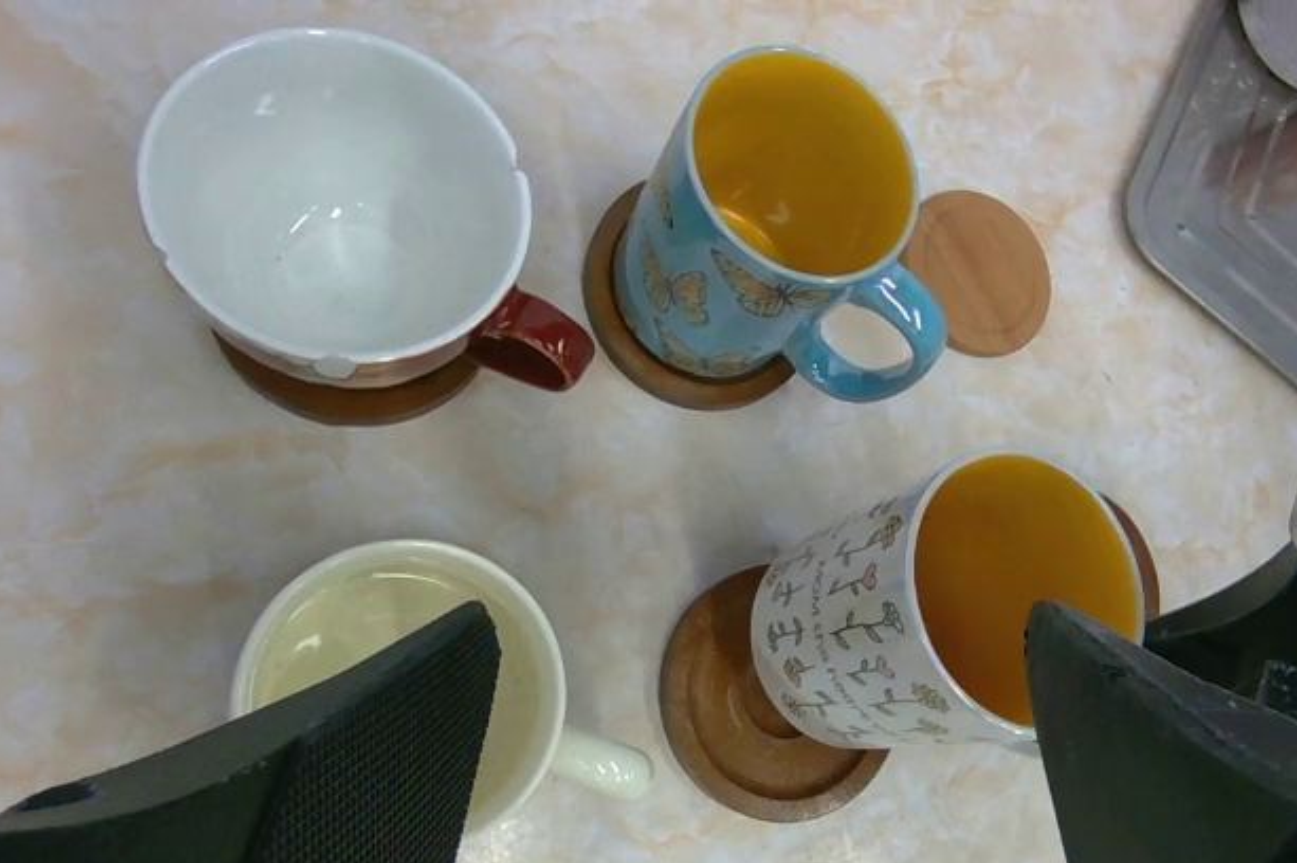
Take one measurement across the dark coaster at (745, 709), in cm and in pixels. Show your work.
Physical span ~ 10.5 cm
Edges: (686, 610), (819, 816)
Apparent span = sqrt((819 - 686)**2 + (816 - 610)**2) = 245 px
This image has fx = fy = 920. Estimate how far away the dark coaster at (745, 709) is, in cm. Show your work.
Distance from the camera = focal length * physical span / apparent span = 920 * 10.5 / 245 = 39.4 cm
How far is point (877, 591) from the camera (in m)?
0.267
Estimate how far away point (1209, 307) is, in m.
0.533
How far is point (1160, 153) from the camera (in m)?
0.541
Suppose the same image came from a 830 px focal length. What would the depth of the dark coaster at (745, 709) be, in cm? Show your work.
Distance from the camera = focal length * physical span / apparent span = 830 * 10.5 / 245 = 35.6 cm
